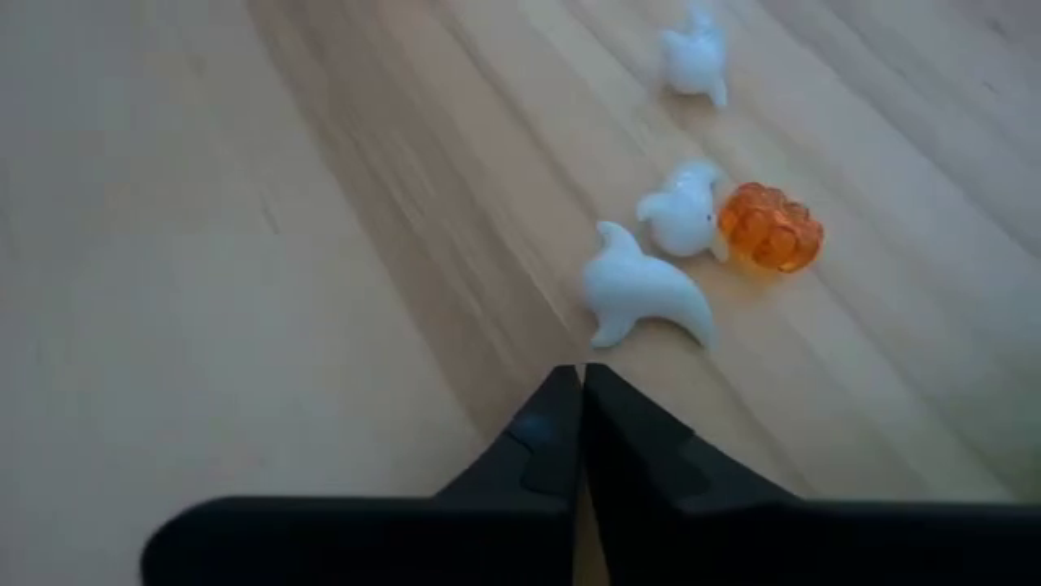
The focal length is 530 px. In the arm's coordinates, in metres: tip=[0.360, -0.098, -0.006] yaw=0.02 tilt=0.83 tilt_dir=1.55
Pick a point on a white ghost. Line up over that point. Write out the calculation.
White ghost: at (646, 293)
Where the gripper would land: (574, 391)
Offset right in the picture ≈ 0.016 m
Offset up in the picture ≈ 0.020 m
Picture right, in the arm's axes = (cos(yaw), sin(yaw)) = (cos(0.02), sin(0.02)) = (1.000, 0.020)
Picture up, in the arm's axes = (-sin(yaw), cos(yaw)) = (-0.020, 1.000)
Move = offset right × picture right + offset up × picture up = 0.016 × (1.000, 0.020) + 0.020 × (-0.020, 1.000) = (0.016, 0.020) m
Goal = tip + move = (0.360, -0.098) + (0.016, 0.020) = (0.376, -0.078) m
Length of the move = √(0.016² + 0.020²) = 0.026 m
Lined up before the move (within 0.02 m)? 0.026 ≥ 0.02, so no
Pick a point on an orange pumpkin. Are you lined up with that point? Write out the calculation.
Orange pumpkin: at (770, 227)
Where the gripper would land: (574, 391)
Offset right in the picture ≈ 0.045 m
Offset up in the picture ≈ 0.035 m
Picture right, in the arm's axes = (cos(yaw), sin(yaw)) = (cos(0.02), sin(0.02)) = (1.000, 0.020)
Picture up, in the arm's axes = (-sin(yaw), cos(yaw)) = (-0.020, 1.000)
Move = offset right × picture right + offset up × picture up = 0.045 × (1.000, 0.020) + 0.035 × (-0.020, 1.000) = (0.044, 0.036) m
Goal = tip + move = (0.360, -0.098) + (0.044, 0.036) = (0.404, -0.062) m
Length of the move = √(0.044² + 0.036²) = 0.057 m
Lined up (within 0.02 m)? 0.057 ≥ 0.02, so no
